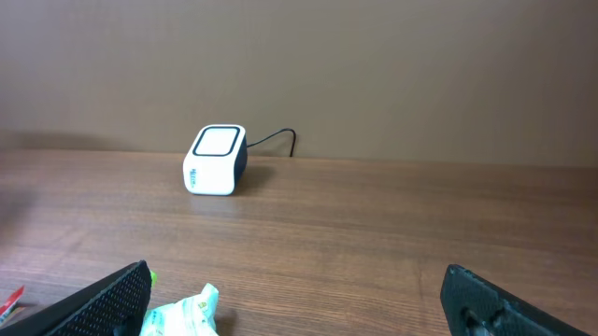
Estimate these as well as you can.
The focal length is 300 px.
The z-distance from the camera to pixel x=418, y=274 is 33.6 centimeters.
Looking through the camera, pixel x=562, y=172 is about 54.0 centimeters away.
Pixel x=59, y=22 and pixel x=556, y=124 are 97.2 centimeters apart.
In this image, the depth of pixel x=311, y=312 is roughly 29.9 centimeters.
When pixel x=59, y=22 and pixel x=136, y=272 are compared by distance to the camera, the closer is pixel x=136, y=272.
